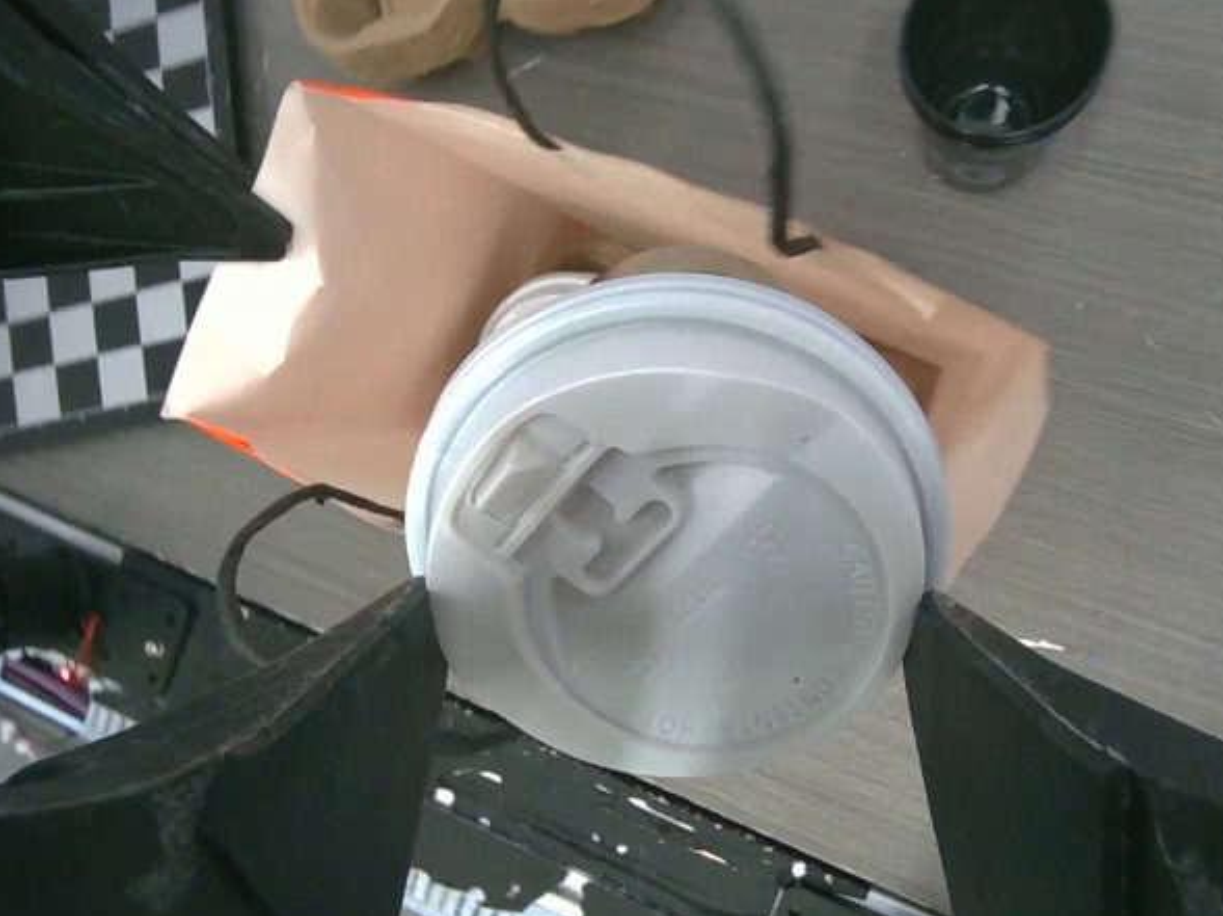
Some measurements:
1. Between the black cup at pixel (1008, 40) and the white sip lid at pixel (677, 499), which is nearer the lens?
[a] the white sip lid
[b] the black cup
a
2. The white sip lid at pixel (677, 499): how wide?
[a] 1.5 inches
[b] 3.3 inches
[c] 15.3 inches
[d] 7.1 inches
b
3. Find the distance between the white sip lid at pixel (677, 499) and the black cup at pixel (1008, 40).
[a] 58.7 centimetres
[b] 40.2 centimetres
b
